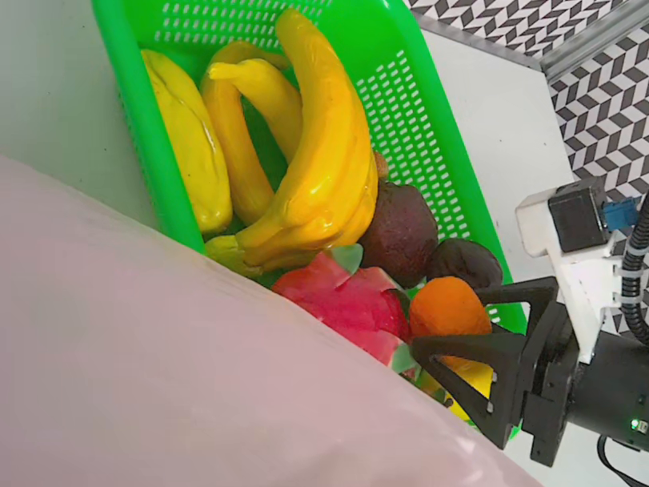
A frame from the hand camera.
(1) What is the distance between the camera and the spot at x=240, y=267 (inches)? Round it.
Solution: 15 inches
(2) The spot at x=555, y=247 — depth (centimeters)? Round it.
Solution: 28 centimeters
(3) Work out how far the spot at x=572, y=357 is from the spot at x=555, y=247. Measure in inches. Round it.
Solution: 2 inches
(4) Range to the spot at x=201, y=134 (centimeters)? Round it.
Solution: 38 centimeters
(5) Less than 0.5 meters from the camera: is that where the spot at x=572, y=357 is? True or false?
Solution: true
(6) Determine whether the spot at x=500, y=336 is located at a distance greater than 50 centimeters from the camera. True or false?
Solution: false
